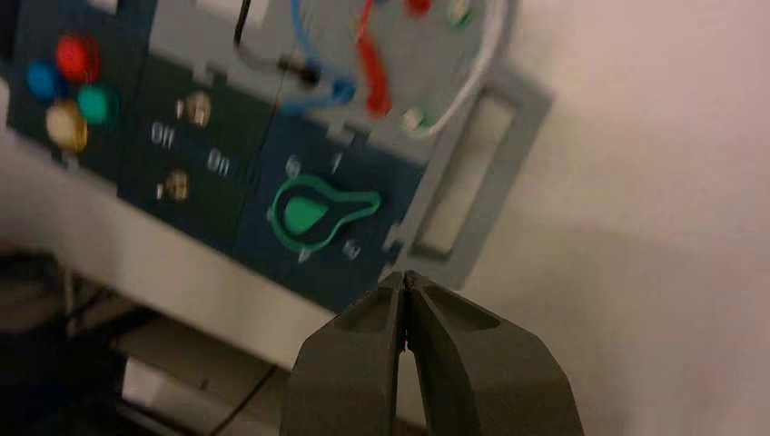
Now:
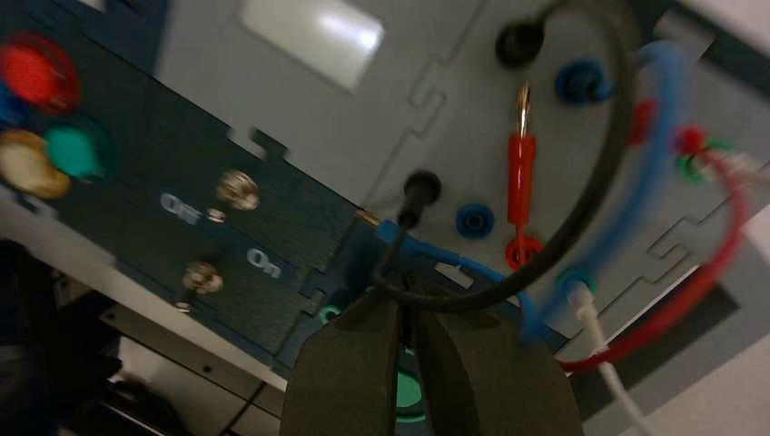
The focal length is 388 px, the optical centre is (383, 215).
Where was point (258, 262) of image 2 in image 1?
[215, 158]
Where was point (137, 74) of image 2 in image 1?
[136, 45]
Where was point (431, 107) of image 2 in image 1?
[305, 22]
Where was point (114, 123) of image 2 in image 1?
[121, 81]
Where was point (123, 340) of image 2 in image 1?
[128, 365]
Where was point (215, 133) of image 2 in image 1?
[183, 73]
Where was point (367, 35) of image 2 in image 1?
out of view
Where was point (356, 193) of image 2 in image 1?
[270, 90]
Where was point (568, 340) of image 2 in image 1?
[424, 166]
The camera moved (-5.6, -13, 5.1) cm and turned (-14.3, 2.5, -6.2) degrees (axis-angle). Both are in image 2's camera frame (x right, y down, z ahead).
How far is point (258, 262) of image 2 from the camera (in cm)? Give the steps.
Match in image 1: (215, 158)
Lens distortion: small
With the camera's turn undone = (215, 158) rotated by (14.3, -2.5, 6.2) degrees = (194, 29)
Parallax in y = 29 − 262 = -233 px
Pixels from centre = 29 − 215 = -186 px
Depth = (focal length × move down − pixels from centre × move ahead) / parallax = (388 × (-13) − (-186) × 5.1) / (-233) = (-5044 − (-948.6)) / (-233) = -4095.4 / (-233) = 17.6 cm
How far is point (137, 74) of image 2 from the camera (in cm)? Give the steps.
Match in image 1: (136, 45)
Lens distortion: small
With the camera's turn undone = (136, 45) rotated by (14.3, -2.5, 6.2) degrees = (95, -131)
Parallax in y = -131 − 74 = -205 px
Pixels from centre = -131 − 215 = -346 px
Depth = (focal length × move down − pixels from centre × move ahead) / parallax = (388 × (-13) − (-346) × 5.1) / (-205) = (-5044 − (-1764.6)) / (-205) = -3279.4 / (-205) = 16.0 cm
